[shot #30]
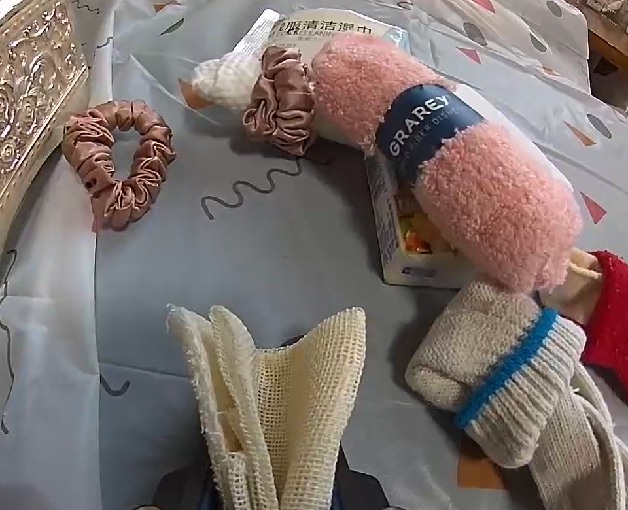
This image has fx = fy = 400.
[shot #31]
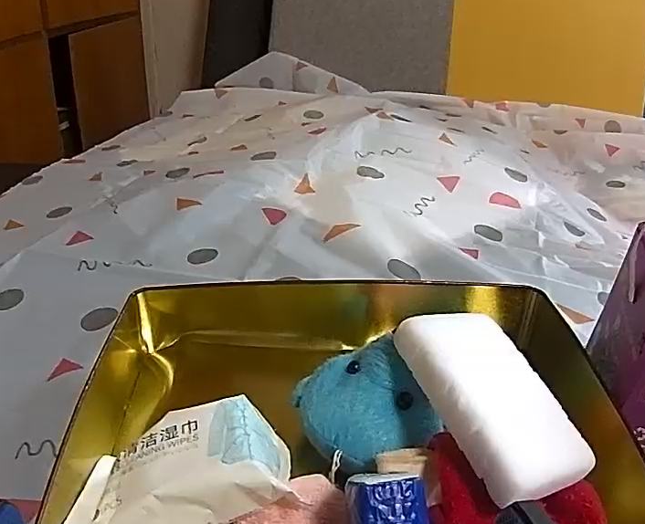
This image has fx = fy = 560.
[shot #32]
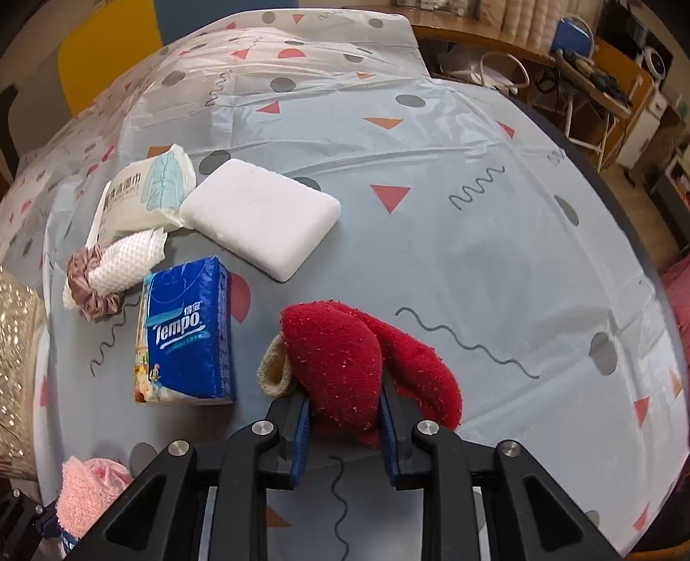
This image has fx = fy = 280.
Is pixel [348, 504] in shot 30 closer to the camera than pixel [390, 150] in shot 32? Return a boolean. true
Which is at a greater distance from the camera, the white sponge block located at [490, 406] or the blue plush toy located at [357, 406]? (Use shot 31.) blue plush toy
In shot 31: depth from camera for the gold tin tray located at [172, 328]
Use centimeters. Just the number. 37.2
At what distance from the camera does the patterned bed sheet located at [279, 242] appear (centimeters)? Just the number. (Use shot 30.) 16.6
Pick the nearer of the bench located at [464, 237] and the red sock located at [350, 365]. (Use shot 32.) red sock
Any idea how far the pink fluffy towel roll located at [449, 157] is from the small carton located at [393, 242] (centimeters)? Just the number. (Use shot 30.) 4.2
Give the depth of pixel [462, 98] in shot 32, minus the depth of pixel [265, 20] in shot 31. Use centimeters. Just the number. -92.6
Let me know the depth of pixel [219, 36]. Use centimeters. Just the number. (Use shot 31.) 121.9
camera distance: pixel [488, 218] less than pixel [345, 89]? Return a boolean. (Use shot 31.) true
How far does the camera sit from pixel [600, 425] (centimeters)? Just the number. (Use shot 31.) 27.5
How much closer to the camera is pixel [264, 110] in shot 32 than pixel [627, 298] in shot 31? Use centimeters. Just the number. 6.2
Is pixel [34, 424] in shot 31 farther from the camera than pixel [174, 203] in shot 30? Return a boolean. true
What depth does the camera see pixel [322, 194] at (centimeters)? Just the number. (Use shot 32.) 16.0
